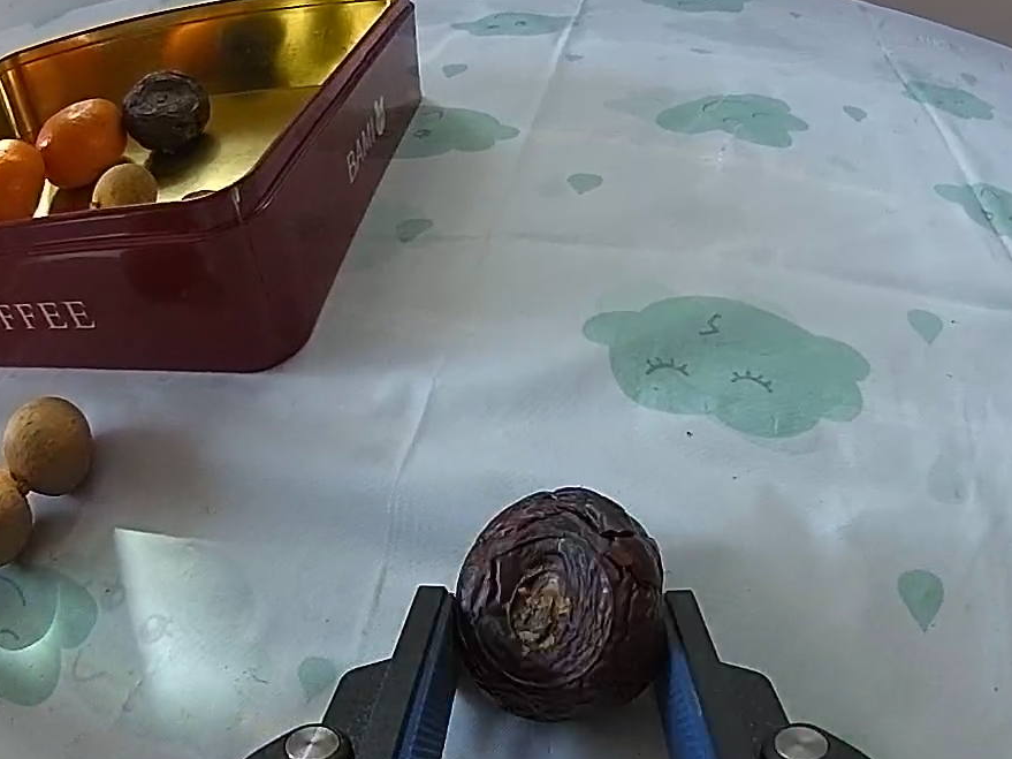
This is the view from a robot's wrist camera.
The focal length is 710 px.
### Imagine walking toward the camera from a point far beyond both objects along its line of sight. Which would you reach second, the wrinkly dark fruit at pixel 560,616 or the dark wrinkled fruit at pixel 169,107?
the wrinkly dark fruit

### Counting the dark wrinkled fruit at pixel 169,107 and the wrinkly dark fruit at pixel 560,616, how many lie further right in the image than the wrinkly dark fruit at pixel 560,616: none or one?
none

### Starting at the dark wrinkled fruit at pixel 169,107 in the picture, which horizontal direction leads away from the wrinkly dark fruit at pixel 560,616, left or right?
left

